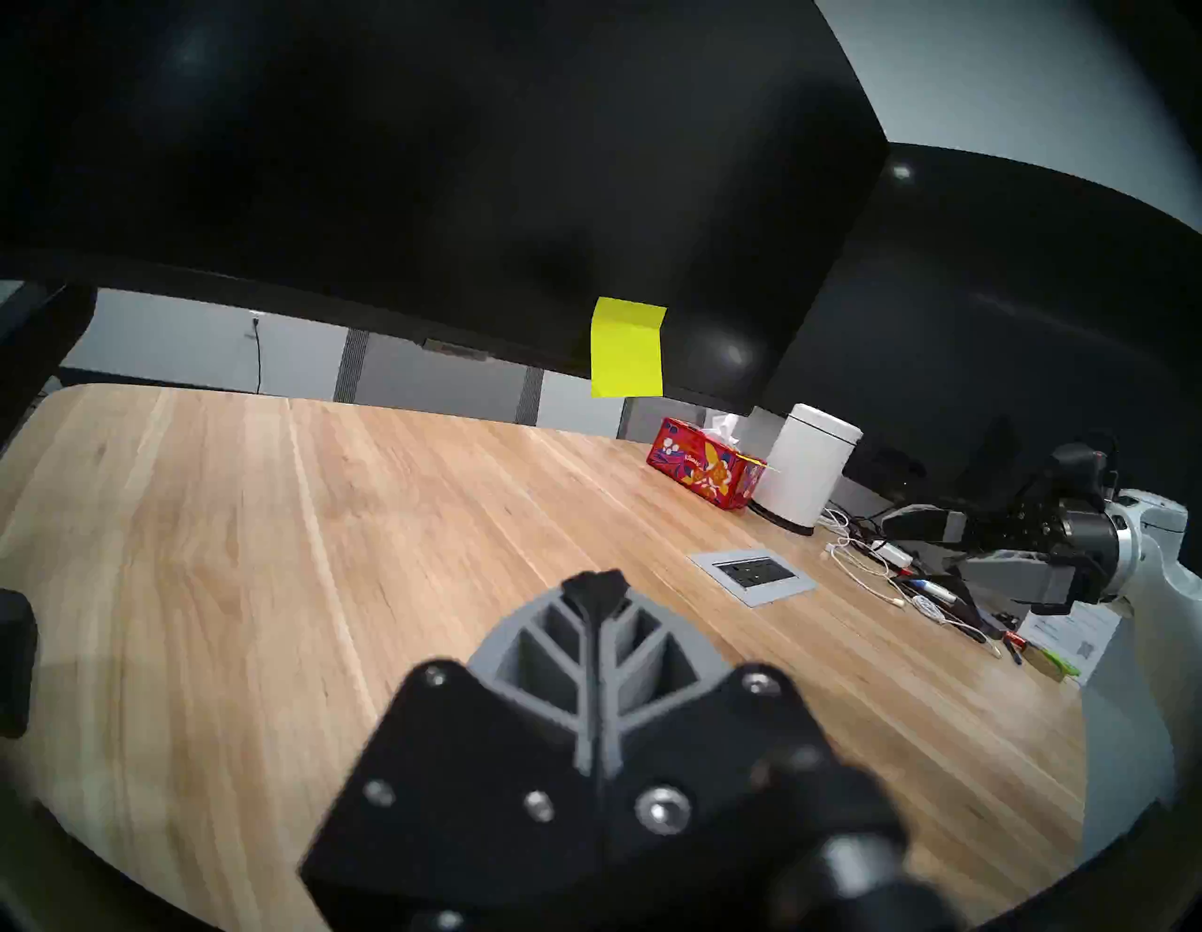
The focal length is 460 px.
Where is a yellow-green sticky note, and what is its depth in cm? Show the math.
Location: (623, 328)
Opposite edges: (625, 396), (629, 301)
Apparent size = sqrt((629 - 625)^2 + (396 - 301)^2) = 95 px
Real size: about 7.5 cm
Distance from the camera = focal length * real size / apparent size = 460 * 7.5 / 95 = 36.3 cm
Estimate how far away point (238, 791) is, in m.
0.18
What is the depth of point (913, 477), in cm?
116.4
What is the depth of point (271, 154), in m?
0.17
